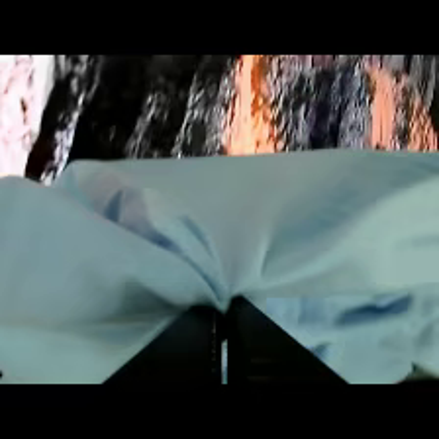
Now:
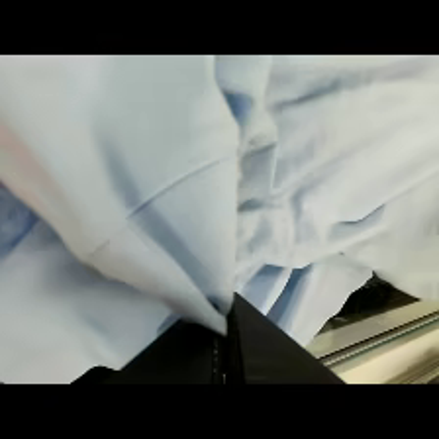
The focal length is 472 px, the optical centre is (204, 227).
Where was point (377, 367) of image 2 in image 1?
out of view
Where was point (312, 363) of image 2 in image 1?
on the gripper
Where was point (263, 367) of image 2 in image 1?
on the gripper
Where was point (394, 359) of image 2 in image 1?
out of view
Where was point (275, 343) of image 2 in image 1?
on the gripper
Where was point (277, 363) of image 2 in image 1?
on the gripper
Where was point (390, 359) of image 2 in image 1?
out of view
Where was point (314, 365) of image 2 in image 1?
on the gripper
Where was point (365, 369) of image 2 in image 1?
out of view
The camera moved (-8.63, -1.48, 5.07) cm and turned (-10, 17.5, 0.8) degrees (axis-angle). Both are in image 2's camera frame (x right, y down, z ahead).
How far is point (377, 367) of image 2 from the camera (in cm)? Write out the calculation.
Same point in image 1: out of view, so can't triangulate
Depth ≈ 46.4 cm
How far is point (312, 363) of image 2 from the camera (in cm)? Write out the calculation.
Same point in image 1: it moves with the camera, so can't triangulate
Depth ≈ 11.5 cm
